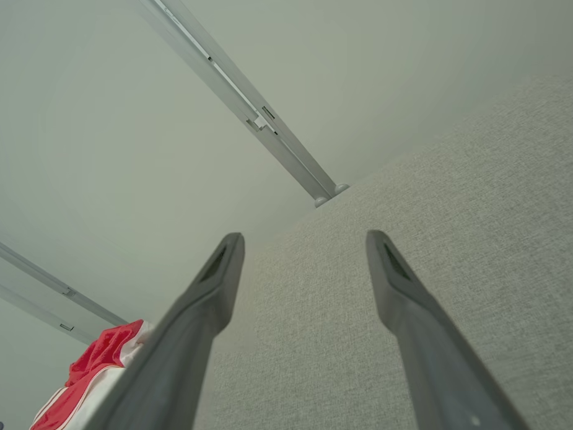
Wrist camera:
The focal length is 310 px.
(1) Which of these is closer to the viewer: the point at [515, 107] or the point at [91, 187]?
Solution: the point at [515, 107]
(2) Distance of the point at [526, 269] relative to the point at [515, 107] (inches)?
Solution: 8 inches
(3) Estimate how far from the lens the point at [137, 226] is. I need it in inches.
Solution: 37 inches
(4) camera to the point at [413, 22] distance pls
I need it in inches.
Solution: 22 inches
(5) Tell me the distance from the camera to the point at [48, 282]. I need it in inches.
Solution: 43 inches
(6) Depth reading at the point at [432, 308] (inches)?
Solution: 3 inches
